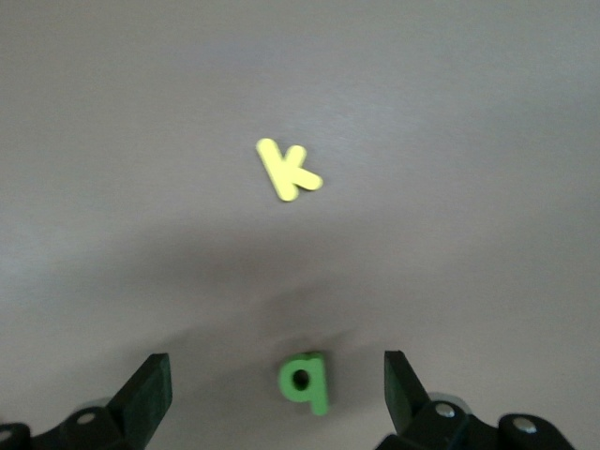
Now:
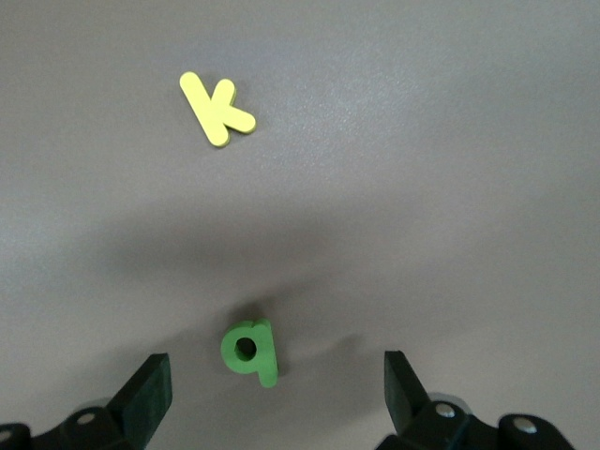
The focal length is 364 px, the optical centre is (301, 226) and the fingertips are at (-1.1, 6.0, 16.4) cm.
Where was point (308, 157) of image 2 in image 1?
[362, 210]
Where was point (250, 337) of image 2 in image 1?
[306, 369]
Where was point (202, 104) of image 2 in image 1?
[275, 165]
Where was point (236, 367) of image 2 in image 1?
[291, 396]
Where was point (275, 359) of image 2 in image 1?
[326, 389]
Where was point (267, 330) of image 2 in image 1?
[321, 363]
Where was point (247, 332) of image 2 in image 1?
[303, 364]
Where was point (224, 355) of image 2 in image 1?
[281, 385]
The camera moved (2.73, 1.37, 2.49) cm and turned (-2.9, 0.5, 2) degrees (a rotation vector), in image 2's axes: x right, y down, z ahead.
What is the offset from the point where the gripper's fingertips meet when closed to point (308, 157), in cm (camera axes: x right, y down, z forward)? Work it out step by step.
In image 1: (362, 210)
Lens distortion: small
Without the rotation = (362, 210) rotated by (2.9, -0.5, -2) degrees = (358, 189)
Parallax in x = 358 - 308 = 50 px
Pixels from centre = 358 - 301 = 57 px
Depth = (focal length * move right - pixels from centre * move ahead) / parallax = (364 * 2.73 - 57 * 2.49) / 50 = (993.72 - 141.93) / 50 = 851.79 / 50 = 17.0 cm
Right of the camera = (x - centre x) * depth / focal length = (308 - 301) * 17.0 / 364 = 0.3 cm
Down from the camera = (y - centre y) * depth / focal length = (157 - 226) * 17.0 / 364 = -3.2 cm
Offset = (right, down, depth) - fingertips = (0.3, -3.2, 17.0) - (-1.1, 6.0, 16.4) = (1.4, -9.2, 0.6) cm
If I closed now, would that point be between the fingertips? no
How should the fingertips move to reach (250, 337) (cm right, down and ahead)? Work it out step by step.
In image 1: (306, 369)
Lens distortion: small
Without the rotation = (306, 369) rotated by (2.9, -0.5, -2) degrees = (307, 348)
Parallax in x = 307 - 250 = 57 px
Pixels from centre = 307 - 301 = 6 px
Depth = (focal length * move right - pixels from centre * move ahead) / parallax = (364 * 2.73 - 6 * 2.49) / 57 = (993.72 - 14.94) / 57 = 978.78 / 57 = 17.2 cm
Right of the camera = (x - centre x) * depth / focal length = (250 - 301) * 17.2 / 364 = -2.4 cm
Down from the camera = (y - centre y) * depth / focal length = (337 - 226) * 17.2 / 364 = 5.2 cm
Offset = (right, down, depth) - fingertips = (-2.4, 5.2, 17.2) - (-1.1, 6.0, 16.4) = (-1.3, -0.8, 0.8) cm
If I closed now, would that point be between the fingertips? maybe
